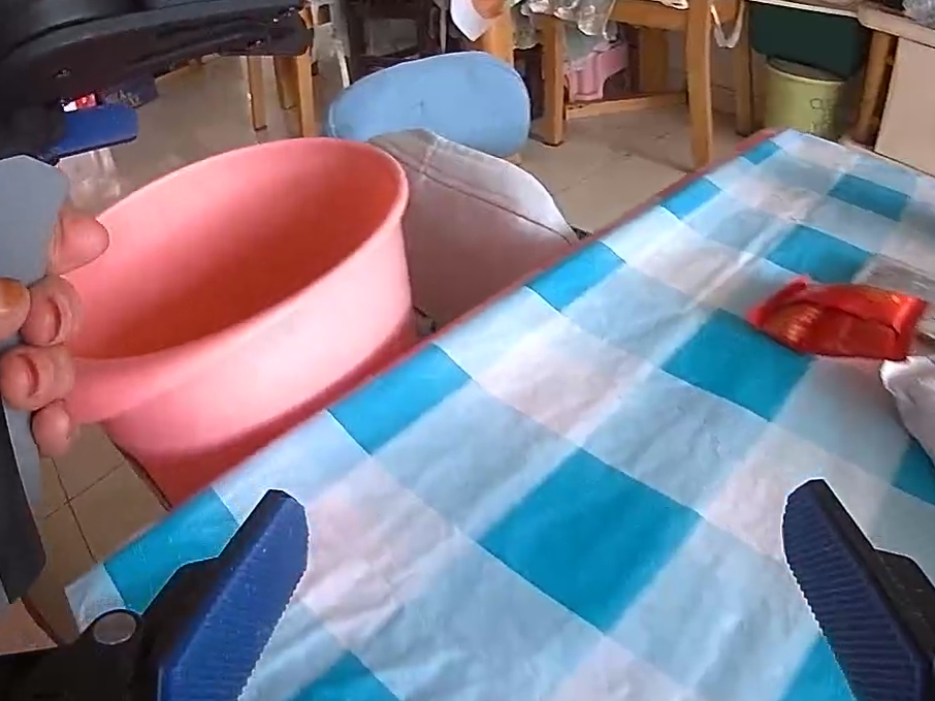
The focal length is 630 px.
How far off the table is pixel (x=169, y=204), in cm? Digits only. 3.1
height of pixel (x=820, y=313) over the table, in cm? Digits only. 1.8
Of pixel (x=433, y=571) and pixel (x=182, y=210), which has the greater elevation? pixel (x=182, y=210)
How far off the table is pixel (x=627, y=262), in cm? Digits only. 0.0
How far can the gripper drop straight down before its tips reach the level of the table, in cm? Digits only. 7.6
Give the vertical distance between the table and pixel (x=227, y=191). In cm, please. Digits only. 2.7
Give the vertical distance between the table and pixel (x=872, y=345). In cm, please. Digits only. 2.1
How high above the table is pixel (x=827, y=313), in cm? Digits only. 1.9
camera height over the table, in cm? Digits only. 18.5
